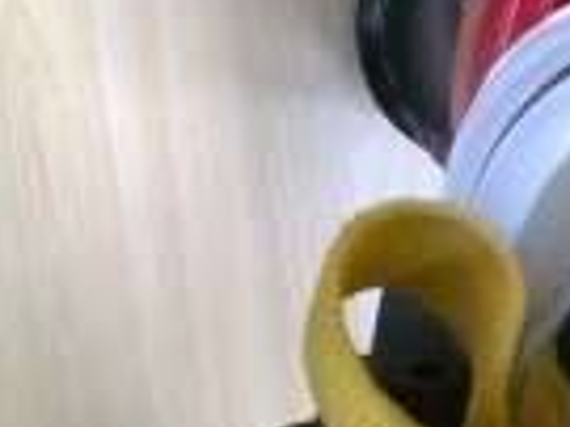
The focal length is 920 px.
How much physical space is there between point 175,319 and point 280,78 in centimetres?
14.7

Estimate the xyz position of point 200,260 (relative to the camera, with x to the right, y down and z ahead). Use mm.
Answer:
(-44, 26, 525)

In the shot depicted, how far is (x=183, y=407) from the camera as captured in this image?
21.56 inches

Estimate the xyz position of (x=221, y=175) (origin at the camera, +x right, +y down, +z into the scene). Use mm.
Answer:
(-31, -20, 514)

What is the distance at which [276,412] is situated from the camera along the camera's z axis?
1.803 feet

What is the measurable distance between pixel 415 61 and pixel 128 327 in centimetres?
24.3

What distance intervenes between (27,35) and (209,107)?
0.093 metres

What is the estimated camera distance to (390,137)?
0.508m

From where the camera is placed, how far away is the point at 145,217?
51.9 centimetres

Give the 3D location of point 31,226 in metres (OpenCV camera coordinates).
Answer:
(-0.129, 0.007, 0.519)

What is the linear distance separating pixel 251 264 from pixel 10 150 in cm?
13.5

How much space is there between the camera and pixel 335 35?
49.4cm

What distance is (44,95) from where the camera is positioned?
19.73 inches

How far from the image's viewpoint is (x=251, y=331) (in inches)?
21.12

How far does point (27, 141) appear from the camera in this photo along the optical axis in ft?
1.665

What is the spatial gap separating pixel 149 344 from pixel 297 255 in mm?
96

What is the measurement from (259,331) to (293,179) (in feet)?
0.299

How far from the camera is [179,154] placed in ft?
1.674
